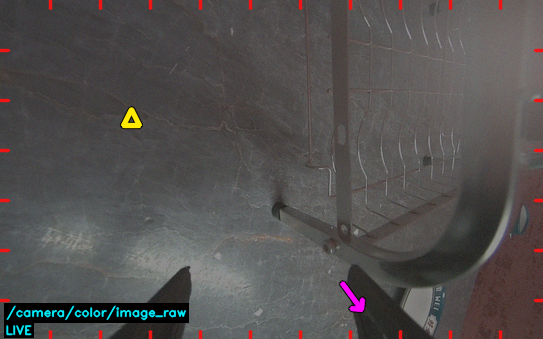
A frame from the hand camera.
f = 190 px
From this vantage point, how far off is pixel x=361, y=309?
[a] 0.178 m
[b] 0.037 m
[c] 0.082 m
c
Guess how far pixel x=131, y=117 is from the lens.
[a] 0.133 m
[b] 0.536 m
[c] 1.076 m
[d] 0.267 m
a
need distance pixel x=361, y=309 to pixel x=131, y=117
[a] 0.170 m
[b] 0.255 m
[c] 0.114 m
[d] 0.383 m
a
